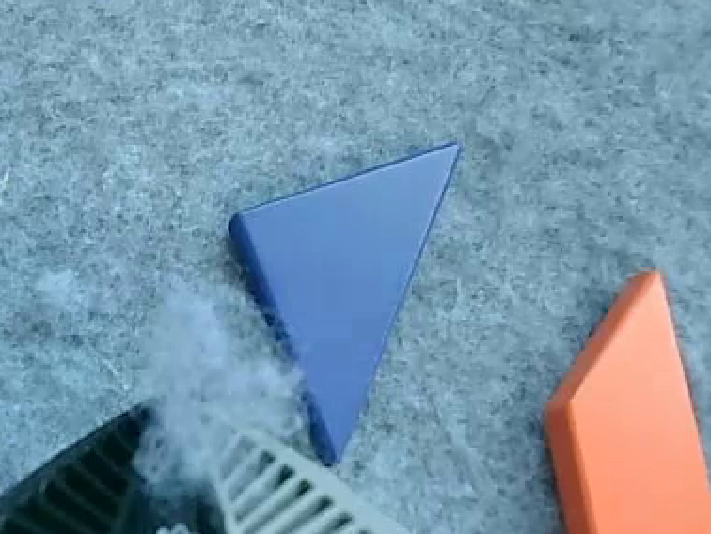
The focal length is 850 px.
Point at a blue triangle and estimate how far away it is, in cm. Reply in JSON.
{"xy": [345, 264], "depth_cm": 14.6}
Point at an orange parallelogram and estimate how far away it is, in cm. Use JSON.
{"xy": [631, 472], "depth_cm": 14.4}
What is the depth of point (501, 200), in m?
0.162
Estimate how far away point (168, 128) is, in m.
0.156
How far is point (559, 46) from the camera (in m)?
0.172
